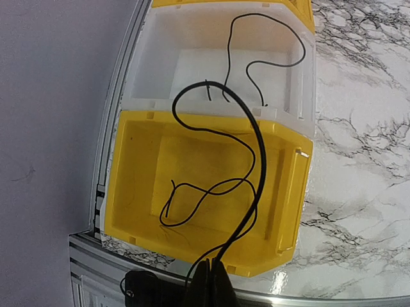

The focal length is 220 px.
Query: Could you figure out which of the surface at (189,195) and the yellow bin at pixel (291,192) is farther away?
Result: The surface at (189,195), it's more distant.
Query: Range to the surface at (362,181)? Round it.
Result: 20 centimeters, roughly.
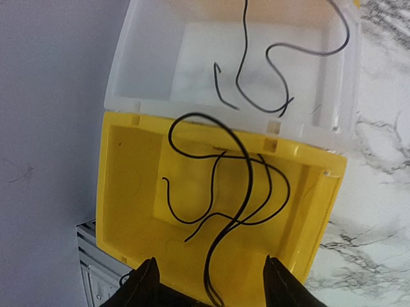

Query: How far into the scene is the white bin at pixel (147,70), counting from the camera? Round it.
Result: Looks like 17 centimeters.
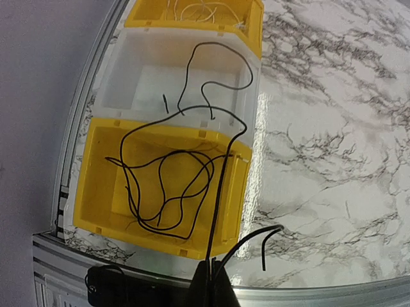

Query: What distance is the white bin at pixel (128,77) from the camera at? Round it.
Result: Roughly 26 centimeters.
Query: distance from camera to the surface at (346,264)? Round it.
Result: It's 26 centimeters away.
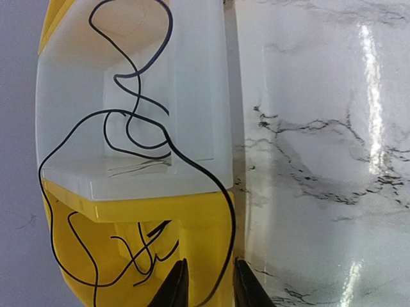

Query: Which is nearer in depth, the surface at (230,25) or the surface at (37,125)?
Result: The surface at (230,25), I think.
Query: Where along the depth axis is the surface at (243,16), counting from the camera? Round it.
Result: Approximately 12 centimeters.
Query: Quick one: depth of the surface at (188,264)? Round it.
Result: Maybe 10 centimeters.
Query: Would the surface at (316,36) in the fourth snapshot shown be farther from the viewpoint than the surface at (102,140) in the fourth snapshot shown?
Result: No.
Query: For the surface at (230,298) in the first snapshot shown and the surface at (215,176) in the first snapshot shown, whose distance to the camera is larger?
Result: That would be the surface at (215,176) in the first snapshot shown.
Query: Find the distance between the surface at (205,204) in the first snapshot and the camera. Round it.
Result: Estimated at 24 centimeters.
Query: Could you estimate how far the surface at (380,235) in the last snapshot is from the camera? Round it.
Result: About 9 centimeters.
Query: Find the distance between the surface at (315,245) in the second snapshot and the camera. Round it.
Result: 14 centimeters, roughly.
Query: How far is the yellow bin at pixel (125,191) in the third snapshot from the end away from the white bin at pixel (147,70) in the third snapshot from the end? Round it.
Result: Approximately 11 centimeters.
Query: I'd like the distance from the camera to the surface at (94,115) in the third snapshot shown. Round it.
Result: It's about 21 centimeters away.
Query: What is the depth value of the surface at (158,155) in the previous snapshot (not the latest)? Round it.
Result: Its depth is about 28 centimeters.
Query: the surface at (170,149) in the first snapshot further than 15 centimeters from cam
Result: Yes.
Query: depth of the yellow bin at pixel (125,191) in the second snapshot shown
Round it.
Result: I'd estimate 18 centimeters.
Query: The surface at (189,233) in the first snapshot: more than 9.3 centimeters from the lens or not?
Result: Yes.
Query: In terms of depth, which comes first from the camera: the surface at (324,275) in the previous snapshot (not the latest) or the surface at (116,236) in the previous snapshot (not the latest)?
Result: That's the surface at (116,236) in the previous snapshot (not the latest).
